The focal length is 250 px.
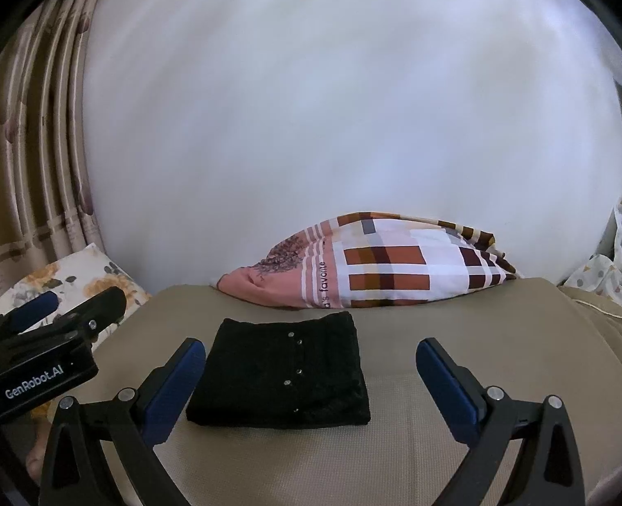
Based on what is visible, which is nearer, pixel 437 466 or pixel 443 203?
pixel 437 466

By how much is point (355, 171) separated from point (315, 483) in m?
0.65

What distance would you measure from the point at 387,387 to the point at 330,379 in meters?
0.10

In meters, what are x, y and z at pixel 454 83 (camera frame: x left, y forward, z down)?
(-0.378, 0.480, -0.460)

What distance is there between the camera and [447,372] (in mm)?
79

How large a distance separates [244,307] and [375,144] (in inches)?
20.60

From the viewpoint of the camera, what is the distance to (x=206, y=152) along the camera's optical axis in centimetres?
67.0

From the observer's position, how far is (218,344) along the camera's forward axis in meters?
0.41

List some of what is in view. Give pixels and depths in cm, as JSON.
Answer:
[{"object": "plaid pillow", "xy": [374, 267], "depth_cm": 50.8}, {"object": "beige mattress cover", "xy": [415, 439], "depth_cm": 23.6}, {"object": "pants", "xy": [281, 374], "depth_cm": 33.8}]

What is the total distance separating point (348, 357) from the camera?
33.6cm

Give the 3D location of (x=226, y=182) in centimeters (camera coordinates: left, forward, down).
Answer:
(24.6, 69.6, -20.8)

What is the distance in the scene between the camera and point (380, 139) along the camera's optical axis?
1.921 feet

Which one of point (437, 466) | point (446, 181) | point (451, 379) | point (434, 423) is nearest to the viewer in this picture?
point (451, 379)

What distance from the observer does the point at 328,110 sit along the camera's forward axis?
1.900 ft

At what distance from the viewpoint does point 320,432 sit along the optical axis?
10.73 inches

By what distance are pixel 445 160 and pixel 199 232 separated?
0.77m

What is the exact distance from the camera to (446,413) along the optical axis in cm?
7.3

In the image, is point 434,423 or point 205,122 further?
point 205,122
